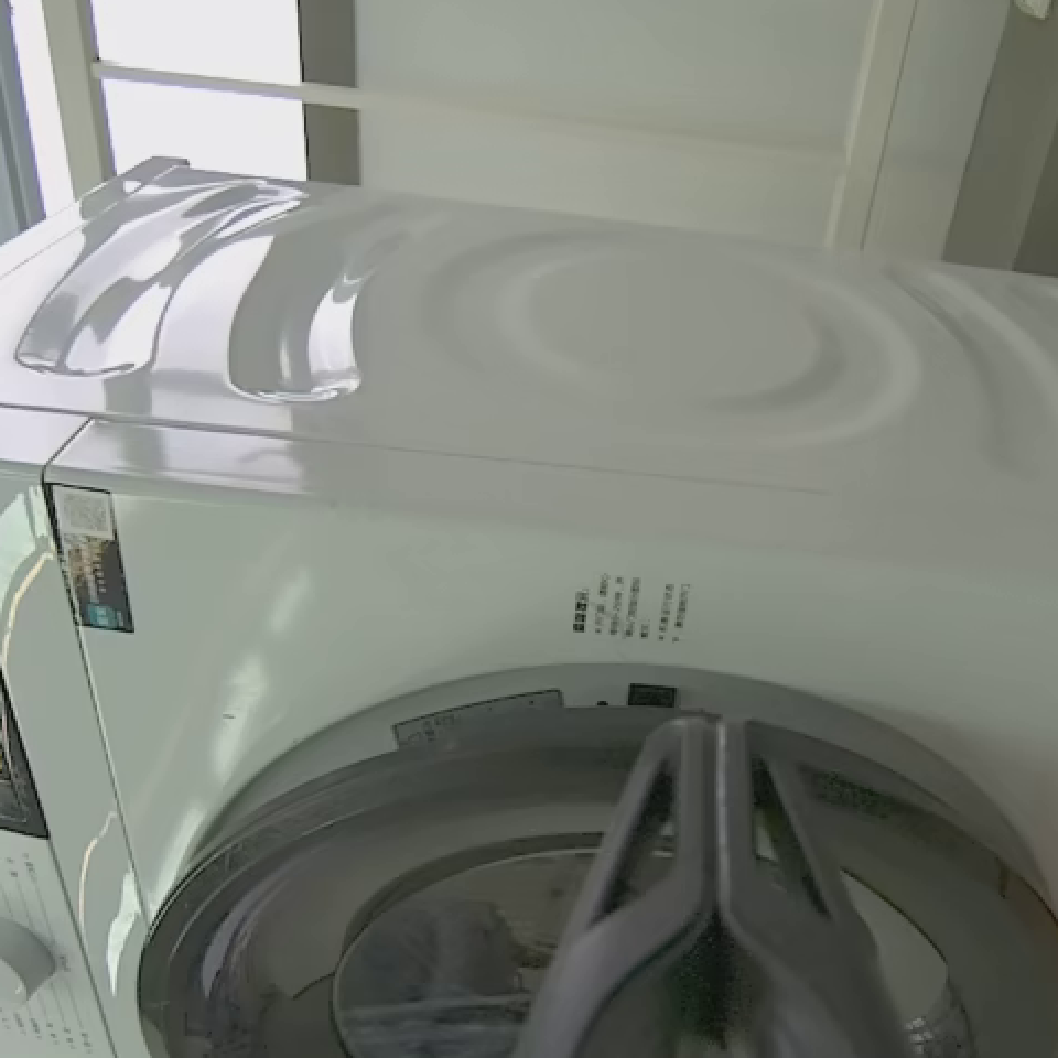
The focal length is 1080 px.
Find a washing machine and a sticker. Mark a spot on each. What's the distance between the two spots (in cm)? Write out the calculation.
Washing machine: pixel (333, 492), depth: about 45.0 cm
Sticker: pixel (89, 547), depth: about 45.1 cm
Offset in the image plane: about 10.6 cm
Depth offset = 45.1 - 45.0 = 0.1 cm
Total distance = sqrt(offset in the image plane^2 + depth offset^2) = sqrt(10.6^2 + 0.1^2) = 10.6 cm
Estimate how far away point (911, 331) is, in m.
0.69
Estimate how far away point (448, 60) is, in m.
1.32
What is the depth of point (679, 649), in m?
0.48
